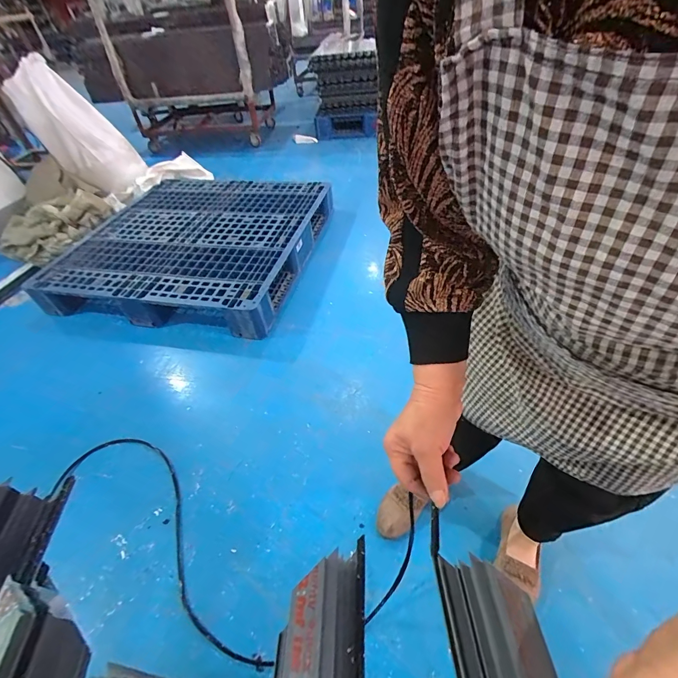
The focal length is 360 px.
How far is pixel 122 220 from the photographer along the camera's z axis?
1798 millimetres

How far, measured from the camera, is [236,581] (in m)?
0.818

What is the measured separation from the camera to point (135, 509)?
940 millimetres

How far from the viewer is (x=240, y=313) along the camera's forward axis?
1.238 meters

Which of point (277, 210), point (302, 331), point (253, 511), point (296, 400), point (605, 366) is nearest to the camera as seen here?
point (605, 366)

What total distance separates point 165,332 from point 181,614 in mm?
982

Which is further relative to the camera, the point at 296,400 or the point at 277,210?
the point at 277,210

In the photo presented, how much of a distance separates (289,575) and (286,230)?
1302 millimetres

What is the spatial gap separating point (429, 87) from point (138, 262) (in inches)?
62.34

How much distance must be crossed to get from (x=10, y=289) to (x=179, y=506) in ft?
4.520

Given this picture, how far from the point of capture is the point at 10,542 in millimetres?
333

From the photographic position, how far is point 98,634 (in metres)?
0.760

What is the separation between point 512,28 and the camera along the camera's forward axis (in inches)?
6.02

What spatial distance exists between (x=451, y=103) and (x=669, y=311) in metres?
0.155

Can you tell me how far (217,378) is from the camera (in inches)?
48.16

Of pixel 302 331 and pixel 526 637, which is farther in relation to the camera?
pixel 302 331

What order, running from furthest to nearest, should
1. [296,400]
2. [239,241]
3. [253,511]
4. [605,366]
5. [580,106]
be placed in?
1. [239,241]
2. [296,400]
3. [253,511]
4. [605,366]
5. [580,106]

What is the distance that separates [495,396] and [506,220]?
1.348 feet

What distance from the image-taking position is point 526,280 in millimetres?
242

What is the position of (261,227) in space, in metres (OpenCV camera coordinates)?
(-0.357, -0.511, 1.636)

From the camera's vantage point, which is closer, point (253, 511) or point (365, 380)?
point (253, 511)

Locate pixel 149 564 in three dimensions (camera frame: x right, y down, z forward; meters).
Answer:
(-0.458, 0.544, 0.857)

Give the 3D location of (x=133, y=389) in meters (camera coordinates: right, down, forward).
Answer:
(-0.719, 0.177, 1.243)
